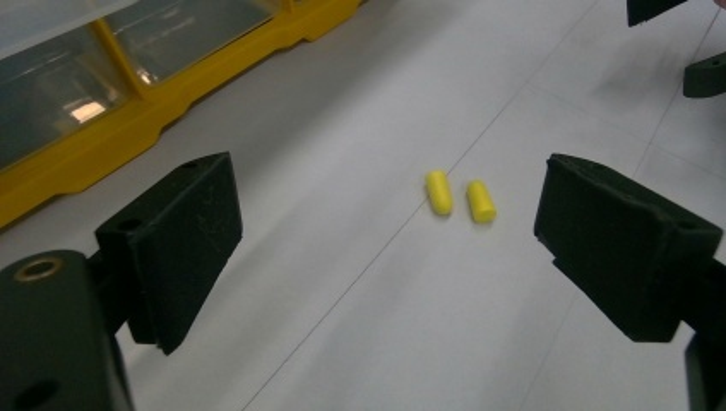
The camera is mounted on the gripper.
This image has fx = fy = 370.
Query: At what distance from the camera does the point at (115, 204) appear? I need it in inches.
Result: 8.1 in
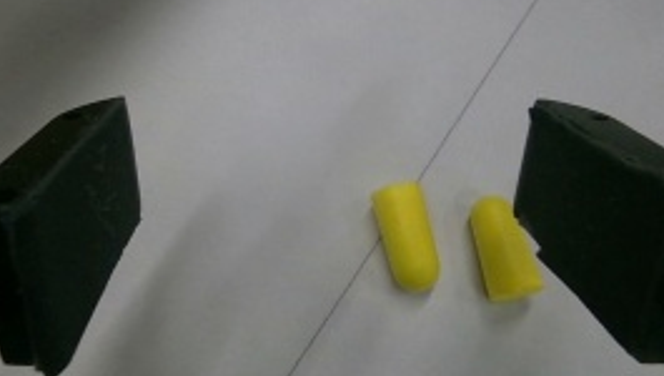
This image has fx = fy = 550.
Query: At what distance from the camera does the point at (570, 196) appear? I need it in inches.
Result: 3.7 in
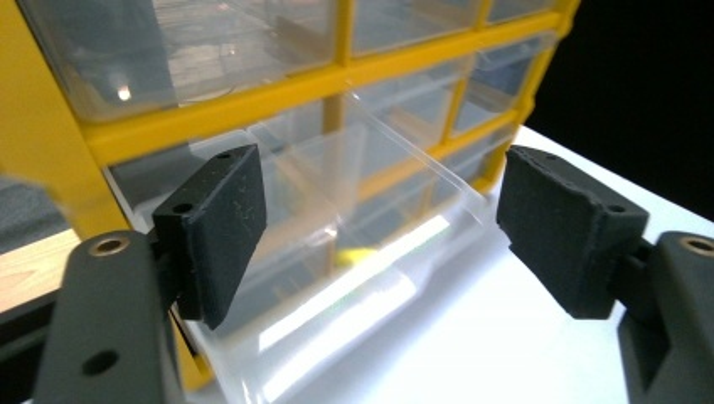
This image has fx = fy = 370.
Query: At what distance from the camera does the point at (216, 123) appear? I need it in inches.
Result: 6.1 in
